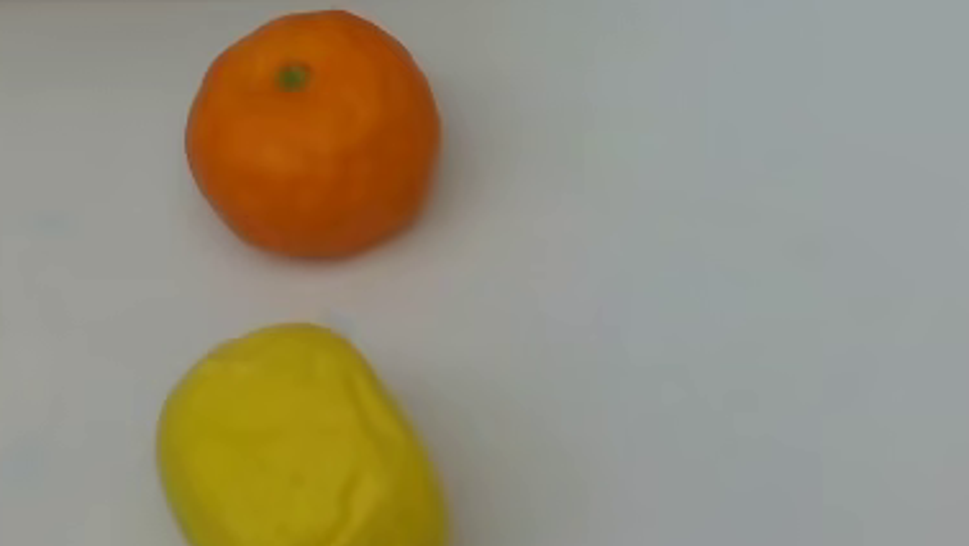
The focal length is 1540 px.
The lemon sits 34.6 centimeters from the camera.
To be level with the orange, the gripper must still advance 28.2 centimeters.
